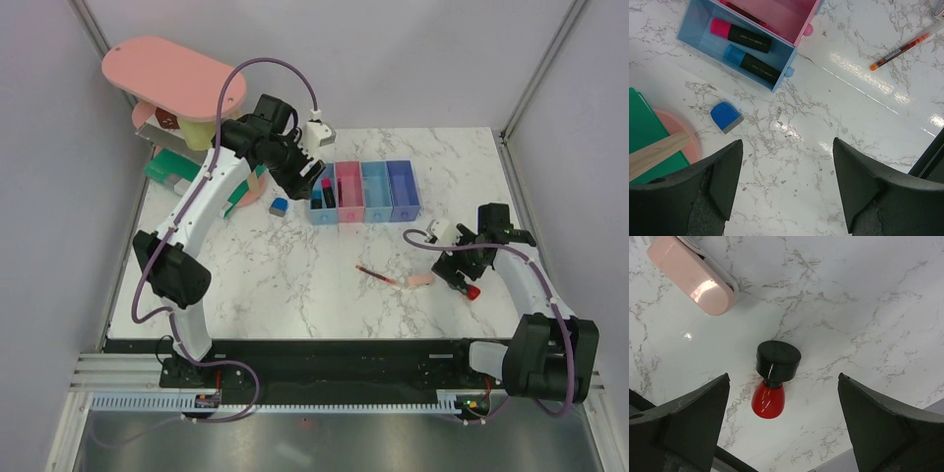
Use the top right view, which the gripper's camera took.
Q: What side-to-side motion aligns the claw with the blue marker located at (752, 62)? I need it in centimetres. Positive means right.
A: -6.3
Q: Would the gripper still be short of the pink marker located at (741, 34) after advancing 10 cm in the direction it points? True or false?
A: True
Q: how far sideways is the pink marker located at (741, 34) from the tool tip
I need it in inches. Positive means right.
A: -3.1
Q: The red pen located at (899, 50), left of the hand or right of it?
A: right
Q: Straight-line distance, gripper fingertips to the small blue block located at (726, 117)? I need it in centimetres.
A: 23.9
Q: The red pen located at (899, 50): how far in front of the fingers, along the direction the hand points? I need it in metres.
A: 0.234
